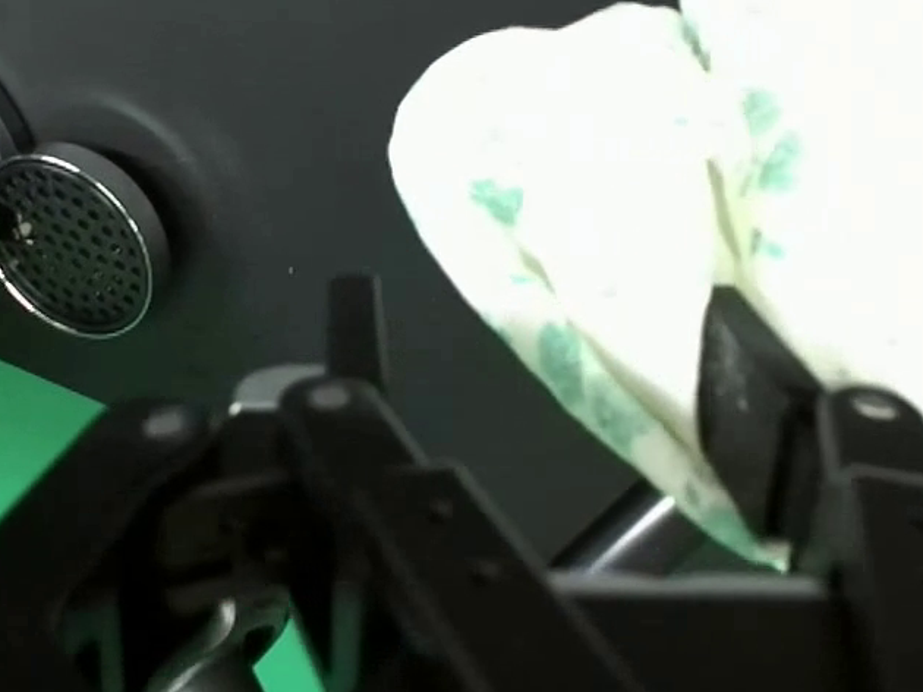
Q: To grasp the small round drip tray, what opening width is needed? Don't use digits.
A: nine centimetres
Q: Can you tell how far the small round drip tray is from the camera? Don't use digits.
A: forty-six centimetres
